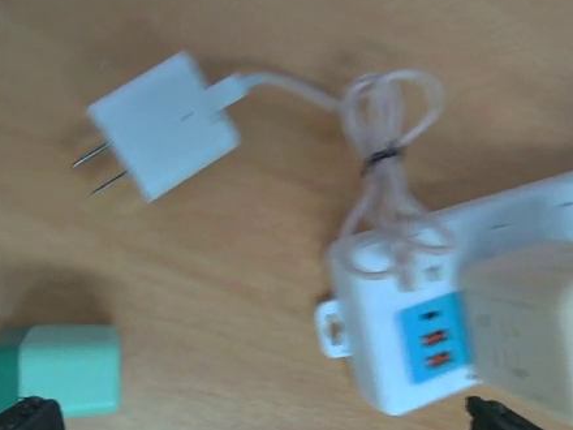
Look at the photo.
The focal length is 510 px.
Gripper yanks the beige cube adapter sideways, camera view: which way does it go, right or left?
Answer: left
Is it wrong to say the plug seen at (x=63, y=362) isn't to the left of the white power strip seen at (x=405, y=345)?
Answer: yes
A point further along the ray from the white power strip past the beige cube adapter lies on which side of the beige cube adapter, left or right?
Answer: right
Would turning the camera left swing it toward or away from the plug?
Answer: toward
